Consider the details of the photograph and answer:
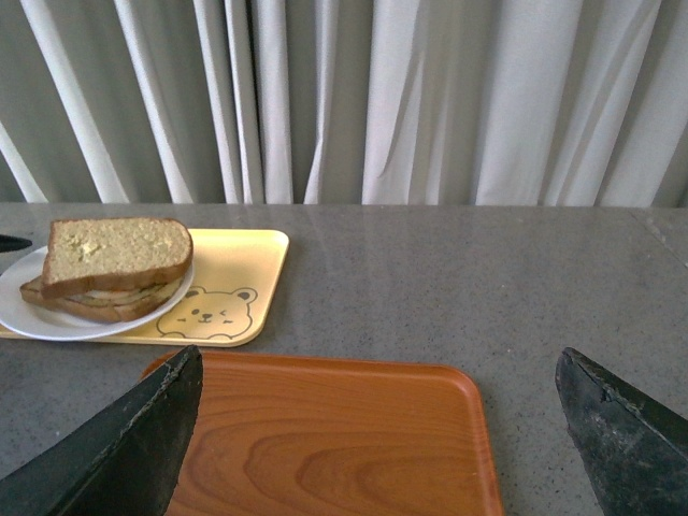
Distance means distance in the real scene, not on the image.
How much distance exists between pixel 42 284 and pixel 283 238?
0.937ft

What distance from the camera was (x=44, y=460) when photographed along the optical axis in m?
0.064

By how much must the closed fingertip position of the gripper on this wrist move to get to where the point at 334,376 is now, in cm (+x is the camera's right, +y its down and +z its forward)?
(-1.6, 8.4, 30.0)

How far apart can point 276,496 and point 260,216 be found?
45.5 centimetres

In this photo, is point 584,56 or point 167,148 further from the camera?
point 167,148

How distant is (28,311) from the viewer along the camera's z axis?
0.467 metres

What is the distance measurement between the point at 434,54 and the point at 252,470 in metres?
0.530

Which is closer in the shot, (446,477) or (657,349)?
(446,477)

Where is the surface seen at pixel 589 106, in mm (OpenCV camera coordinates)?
(338, -214, 583)

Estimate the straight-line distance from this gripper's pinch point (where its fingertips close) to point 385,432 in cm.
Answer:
27.6

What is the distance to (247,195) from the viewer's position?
2.338 feet

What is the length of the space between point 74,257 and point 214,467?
27.9cm

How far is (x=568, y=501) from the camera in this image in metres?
0.303

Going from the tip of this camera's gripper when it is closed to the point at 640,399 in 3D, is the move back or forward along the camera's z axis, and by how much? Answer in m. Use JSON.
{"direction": "back", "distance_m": 0.021}

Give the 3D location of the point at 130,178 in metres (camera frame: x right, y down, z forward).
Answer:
(-0.367, -0.144, 0.731)

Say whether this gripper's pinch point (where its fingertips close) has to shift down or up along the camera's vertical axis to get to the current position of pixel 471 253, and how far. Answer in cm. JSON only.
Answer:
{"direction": "up", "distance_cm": 3.6}

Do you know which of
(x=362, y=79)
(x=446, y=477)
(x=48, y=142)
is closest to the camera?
(x=446, y=477)

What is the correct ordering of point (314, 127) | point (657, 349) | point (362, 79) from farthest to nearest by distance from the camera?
1. point (314, 127)
2. point (362, 79)
3. point (657, 349)

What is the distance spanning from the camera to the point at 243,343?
0.441m

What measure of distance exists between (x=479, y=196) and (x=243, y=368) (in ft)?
1.539

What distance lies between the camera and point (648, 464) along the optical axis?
0.239 ft

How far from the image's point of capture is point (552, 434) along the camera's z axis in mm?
347

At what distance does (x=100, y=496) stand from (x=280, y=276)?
0.479 meters

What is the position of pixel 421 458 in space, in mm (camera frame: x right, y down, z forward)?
(60, 152, 330)

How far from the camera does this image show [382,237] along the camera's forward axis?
24.46 inches

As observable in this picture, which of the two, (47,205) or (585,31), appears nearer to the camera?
(585,31)

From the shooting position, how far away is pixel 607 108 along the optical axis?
580mm
